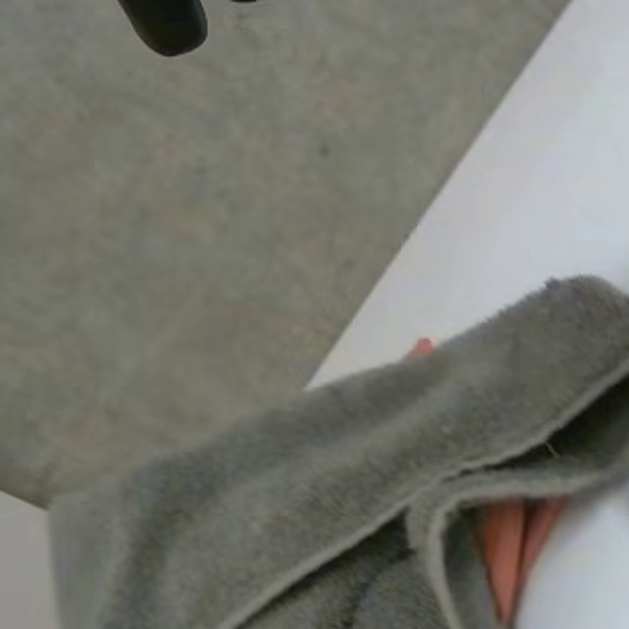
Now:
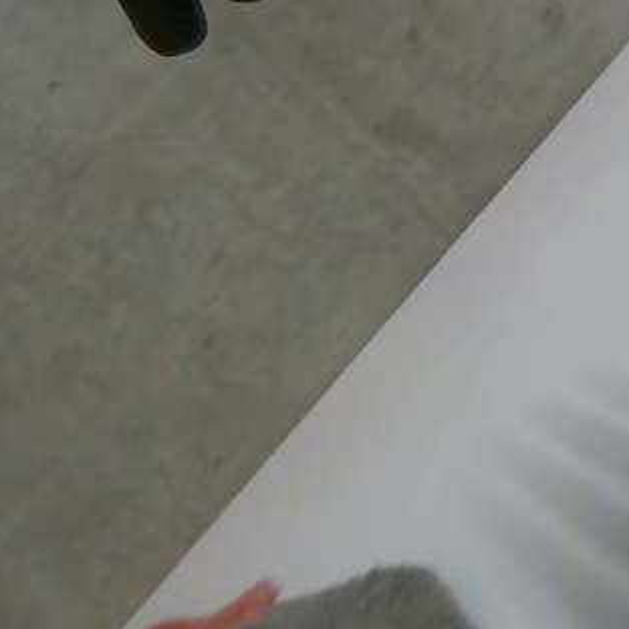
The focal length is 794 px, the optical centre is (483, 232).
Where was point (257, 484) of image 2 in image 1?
[389, 280]
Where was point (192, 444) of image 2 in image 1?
[322, 249]
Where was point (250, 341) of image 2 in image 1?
[363, 145]
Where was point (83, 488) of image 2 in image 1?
[230, 297]
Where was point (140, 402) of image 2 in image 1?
[268, 212]
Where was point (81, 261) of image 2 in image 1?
[192, 79]
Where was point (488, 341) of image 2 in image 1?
[614, 96]
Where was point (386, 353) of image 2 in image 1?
[499, 140]
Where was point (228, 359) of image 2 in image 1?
[345, 165]
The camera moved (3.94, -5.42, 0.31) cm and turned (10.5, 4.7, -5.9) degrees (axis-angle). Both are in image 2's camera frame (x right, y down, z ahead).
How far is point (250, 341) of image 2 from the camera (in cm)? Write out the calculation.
Same point in image 1: (363, 145)
Lens distortion: small
With the camera's turn undone = (363, 145) rotated by (-10.5, -4.7, 5.9) degrees = (298, 275)
Disparity in y = 275 - 341 = -66 px
Pixels from centre = 275 - 232 = 43 px
Depth = (focal length * move down - pixels from centre * move ahead) / disparity = (794 * (-5.42) - 43 * 0.31) / (-66) = (-4303.48 - 13.33) / (-66) = -4316.81 / (-66) = 65.4 cm
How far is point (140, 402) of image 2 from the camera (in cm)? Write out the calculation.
Same point in image 1: (268, 212)
Lens distortion: small
With the camera's turn undone = (268, 212) rotated by (-10.5, -4.7, 5.9) degrees = (189, 333)
Disparity in y = 333 - 402 = -69 px
Pixels from centre = 333 - 232 = 101 px
Depth = (focal length * move down - pixels from centre * move ahead) / disparity = (794 * (-5.42) - 101 * 0.31) / (-69) = (-4303.48 - 31.31) / (-69) = -4334.79 / (-69) = 62.8 cm
